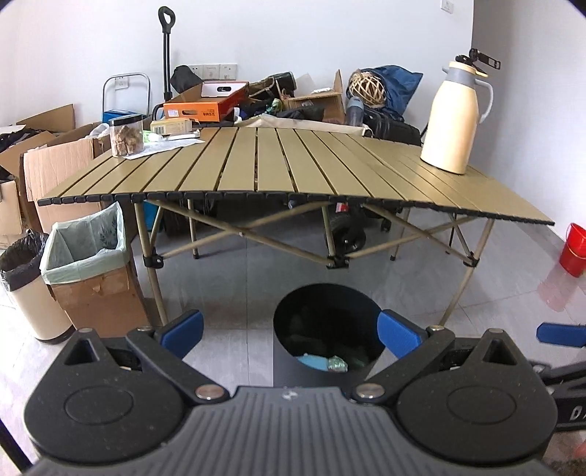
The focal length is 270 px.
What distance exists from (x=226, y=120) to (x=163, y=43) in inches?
20.54

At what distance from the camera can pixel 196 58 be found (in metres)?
1.097

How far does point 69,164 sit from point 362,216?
1.137m

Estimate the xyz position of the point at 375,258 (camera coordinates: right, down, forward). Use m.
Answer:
(0.358, 0.059, 1.139)

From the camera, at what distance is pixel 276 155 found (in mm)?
560

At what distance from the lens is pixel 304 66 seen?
1.191 meters

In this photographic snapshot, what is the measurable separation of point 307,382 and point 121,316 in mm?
475

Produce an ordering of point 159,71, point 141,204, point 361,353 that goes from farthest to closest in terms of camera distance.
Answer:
point 159,71 → point 361,353 → point 141,204

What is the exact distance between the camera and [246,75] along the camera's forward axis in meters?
1.193

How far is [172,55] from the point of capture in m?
1.060

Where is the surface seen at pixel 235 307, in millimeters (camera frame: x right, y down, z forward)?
(-180, 200, 852)

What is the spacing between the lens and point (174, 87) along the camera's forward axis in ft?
3.589

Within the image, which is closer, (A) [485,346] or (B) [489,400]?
(B) [489,400]

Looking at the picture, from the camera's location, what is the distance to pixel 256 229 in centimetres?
125.7

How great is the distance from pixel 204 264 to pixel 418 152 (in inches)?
34.25

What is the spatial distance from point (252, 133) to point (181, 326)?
0.729 m

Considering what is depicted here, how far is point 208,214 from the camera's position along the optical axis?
3.286 ft

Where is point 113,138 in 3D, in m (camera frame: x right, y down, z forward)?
(-0.416, -0.246, 0.503)

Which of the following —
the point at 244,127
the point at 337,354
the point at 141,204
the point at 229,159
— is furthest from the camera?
the point at 244,127

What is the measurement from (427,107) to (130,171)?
159.5 cm

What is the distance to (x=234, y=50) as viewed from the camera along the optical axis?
1.104m

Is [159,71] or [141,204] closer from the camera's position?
[141,204]
